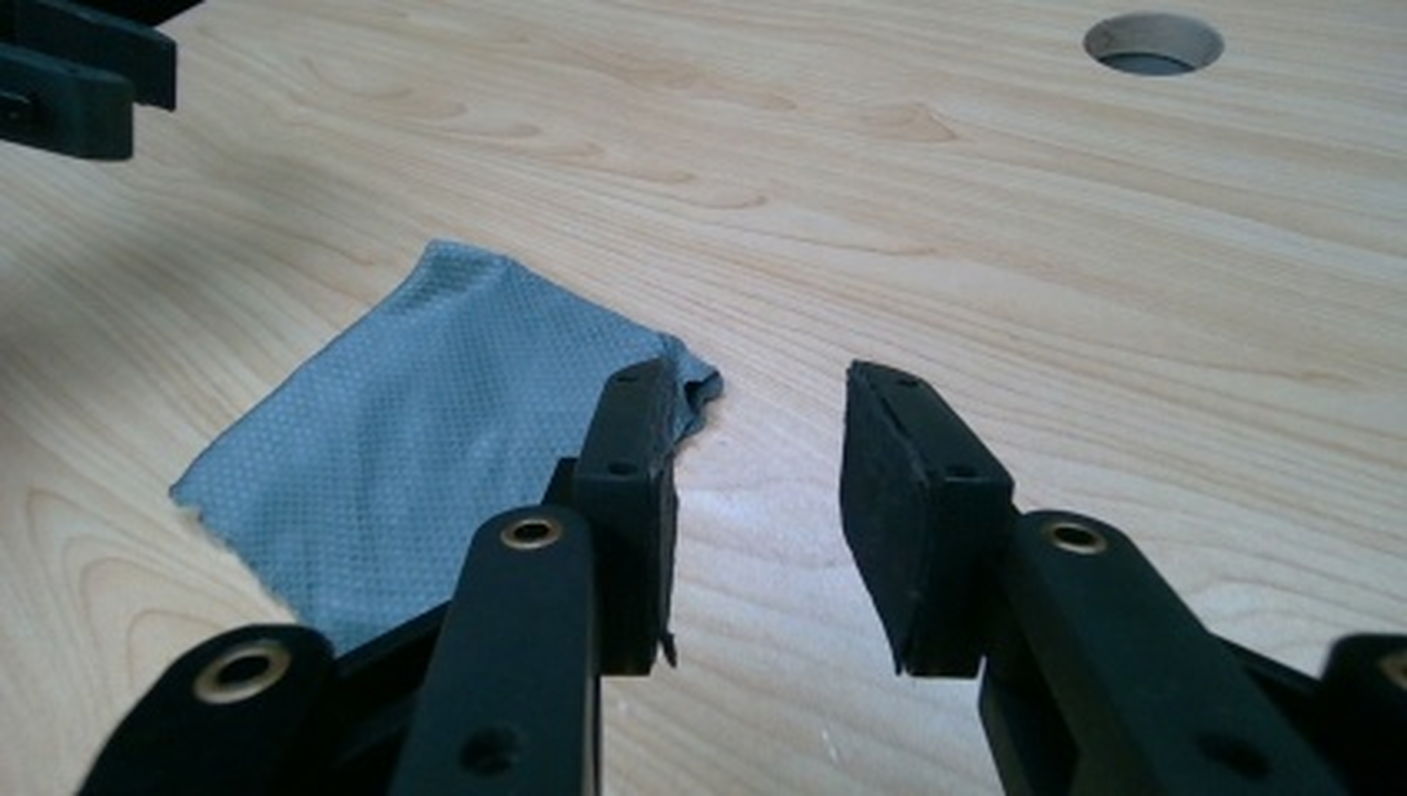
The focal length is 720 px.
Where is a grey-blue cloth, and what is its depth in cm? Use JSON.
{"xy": [406, 439], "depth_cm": 22.0}
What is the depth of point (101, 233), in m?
0.320
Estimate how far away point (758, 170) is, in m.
0.275
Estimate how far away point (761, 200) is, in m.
0.264
